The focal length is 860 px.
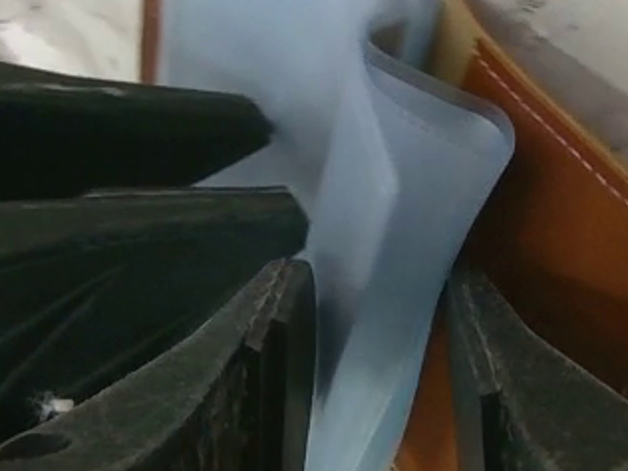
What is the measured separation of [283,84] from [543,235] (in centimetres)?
6.6

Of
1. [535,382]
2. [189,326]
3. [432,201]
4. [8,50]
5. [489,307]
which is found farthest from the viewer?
[8,50]

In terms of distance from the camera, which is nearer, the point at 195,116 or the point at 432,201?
the point at 432,201

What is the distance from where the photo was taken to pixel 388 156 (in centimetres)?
14.7

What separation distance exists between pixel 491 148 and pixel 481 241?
25 mm

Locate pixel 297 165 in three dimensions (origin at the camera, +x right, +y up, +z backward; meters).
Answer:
(-0.003, 0.015, -0.189)

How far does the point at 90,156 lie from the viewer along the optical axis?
18.1cm

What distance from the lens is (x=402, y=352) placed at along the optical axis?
0.165m

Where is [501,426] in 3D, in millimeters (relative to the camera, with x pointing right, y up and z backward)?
(18, -18, -81)

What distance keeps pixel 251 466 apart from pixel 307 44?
4.12 inches

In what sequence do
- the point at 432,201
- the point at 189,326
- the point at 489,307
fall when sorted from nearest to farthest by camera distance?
the point at 489,307, the point at 432,201, the point at 189,326

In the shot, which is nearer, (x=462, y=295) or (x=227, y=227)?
(x=462, y=295)

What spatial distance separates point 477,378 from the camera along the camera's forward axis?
0.094 m

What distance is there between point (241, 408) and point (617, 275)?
0.079 m

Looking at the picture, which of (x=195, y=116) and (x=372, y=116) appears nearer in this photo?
(x=372, y=116)

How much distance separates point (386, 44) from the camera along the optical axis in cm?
16.4

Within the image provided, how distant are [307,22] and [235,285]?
2.14 inches

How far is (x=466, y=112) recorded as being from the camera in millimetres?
142

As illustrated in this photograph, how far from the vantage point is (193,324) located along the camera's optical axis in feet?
0.567

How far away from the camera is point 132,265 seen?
0.156 meters

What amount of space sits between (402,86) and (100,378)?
79mm

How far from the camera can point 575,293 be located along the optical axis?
15.0 cm

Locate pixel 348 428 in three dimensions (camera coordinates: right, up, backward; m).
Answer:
(0.008, -0.038, -0.177)
